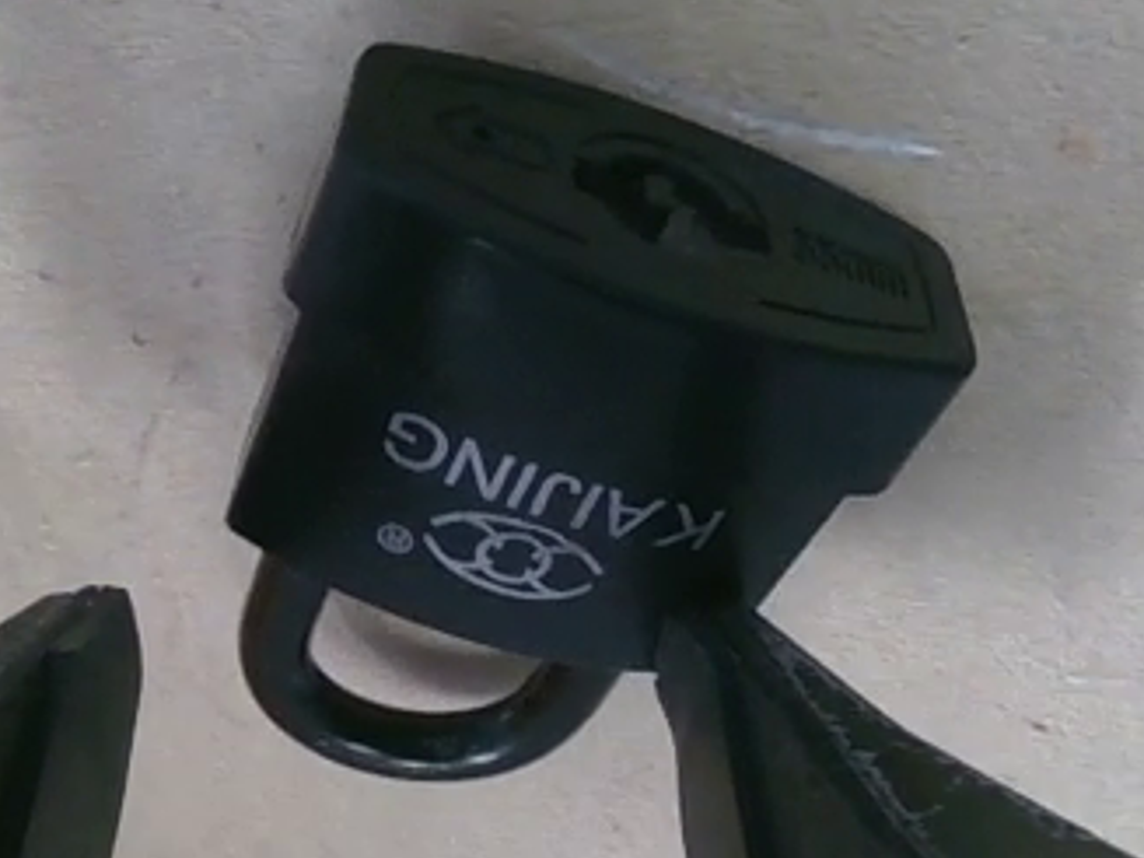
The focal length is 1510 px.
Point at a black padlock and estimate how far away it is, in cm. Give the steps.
Position in the image: (603, 404)
Edge pixels: (280, 360), (806, 543)
Span in the image = √((806 − 280)² + (543 − 360)²) = 557 px
Real span ≈ 5.0 cm
Distance from the camera = focal length × real span ÷ span in the image = 1510 × 5.0 ÷ 557 = 13.6 cm
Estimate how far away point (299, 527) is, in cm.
14.0
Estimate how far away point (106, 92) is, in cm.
15.6
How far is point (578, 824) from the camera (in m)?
0.200
